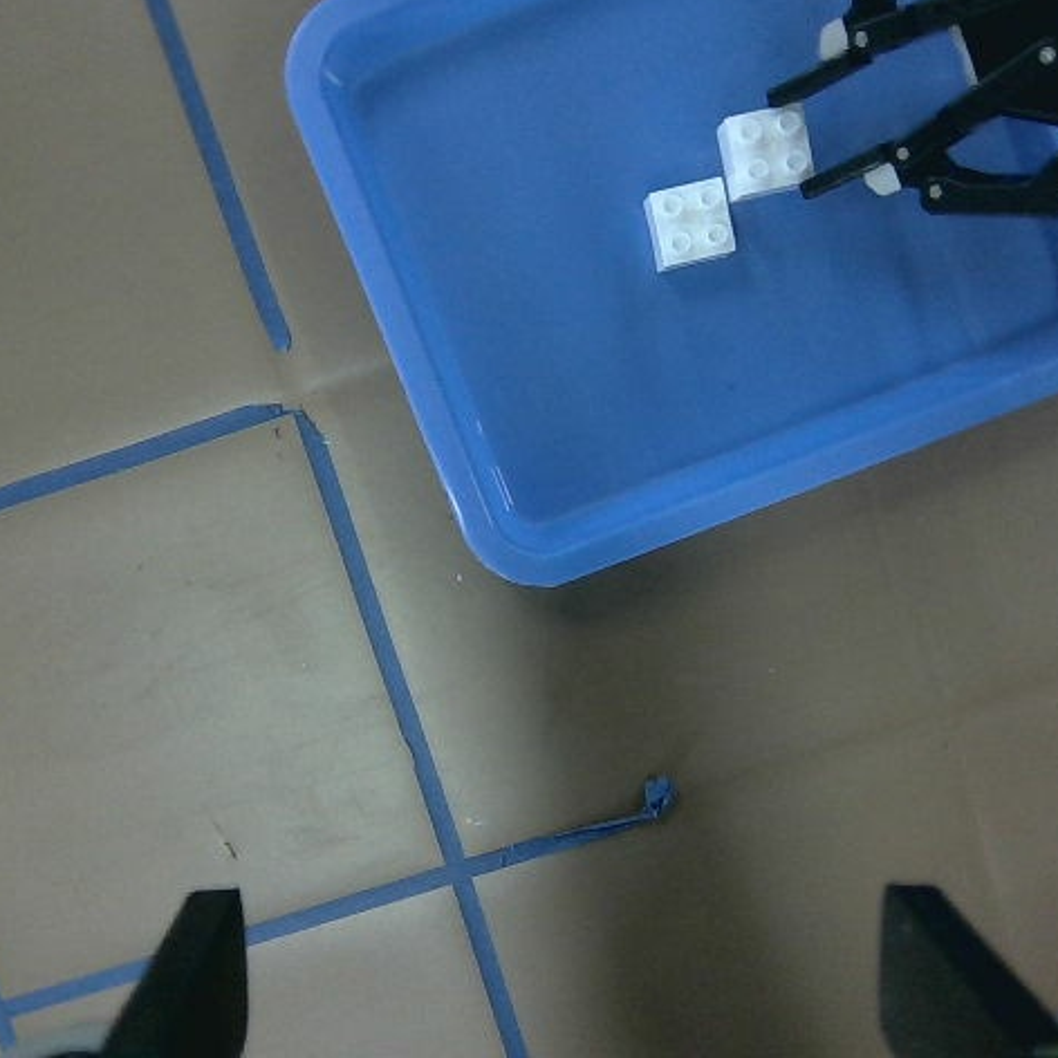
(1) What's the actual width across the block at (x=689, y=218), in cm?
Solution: 4 cm
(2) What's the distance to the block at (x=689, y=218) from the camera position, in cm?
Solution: 45 cm
